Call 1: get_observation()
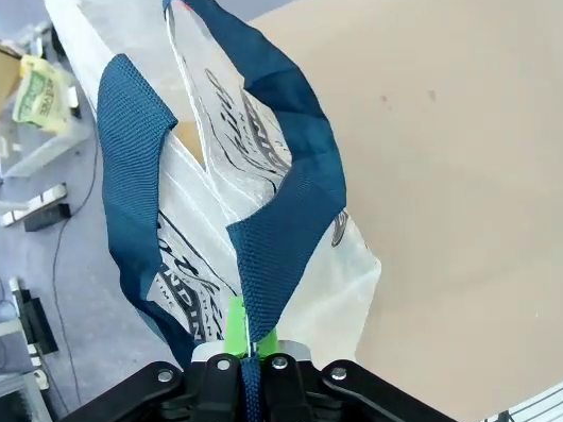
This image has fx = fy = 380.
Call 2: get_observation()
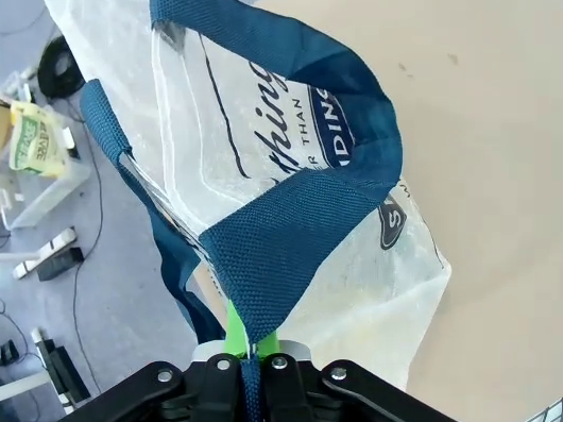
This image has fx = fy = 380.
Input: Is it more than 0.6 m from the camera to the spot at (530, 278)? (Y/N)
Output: N
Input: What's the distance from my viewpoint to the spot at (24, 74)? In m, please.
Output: 1.76
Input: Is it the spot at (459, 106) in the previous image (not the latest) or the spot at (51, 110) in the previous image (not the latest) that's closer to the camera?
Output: spot at (459, 106) in the previous image (not the latest)
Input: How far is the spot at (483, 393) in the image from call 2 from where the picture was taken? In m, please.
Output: 0.35
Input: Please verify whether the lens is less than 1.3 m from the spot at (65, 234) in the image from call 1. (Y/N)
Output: N
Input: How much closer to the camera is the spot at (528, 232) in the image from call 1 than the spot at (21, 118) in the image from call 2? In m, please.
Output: 1.02
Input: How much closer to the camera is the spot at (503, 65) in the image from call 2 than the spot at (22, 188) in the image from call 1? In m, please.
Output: 1.58
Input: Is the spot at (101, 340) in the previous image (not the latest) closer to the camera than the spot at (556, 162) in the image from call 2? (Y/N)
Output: N
